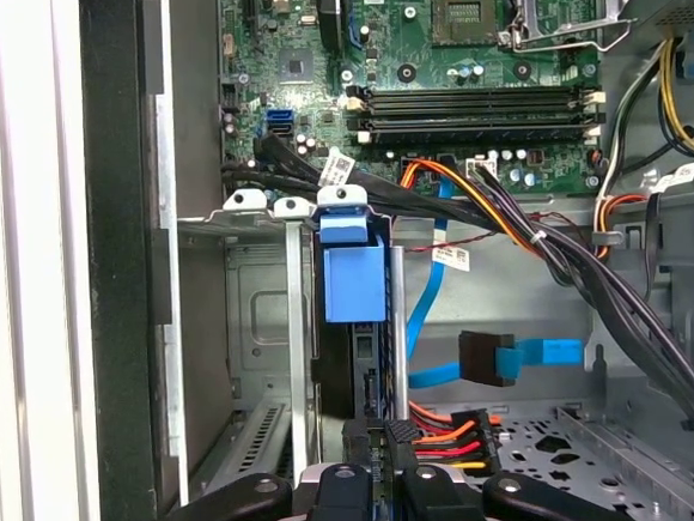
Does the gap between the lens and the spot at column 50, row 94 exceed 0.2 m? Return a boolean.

true

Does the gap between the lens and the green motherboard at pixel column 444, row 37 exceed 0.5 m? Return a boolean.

false

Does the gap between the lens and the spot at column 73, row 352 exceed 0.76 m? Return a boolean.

false

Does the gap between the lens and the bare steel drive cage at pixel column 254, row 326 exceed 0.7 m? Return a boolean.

false

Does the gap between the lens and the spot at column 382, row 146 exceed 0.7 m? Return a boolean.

false

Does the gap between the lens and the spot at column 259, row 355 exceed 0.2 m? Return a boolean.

true

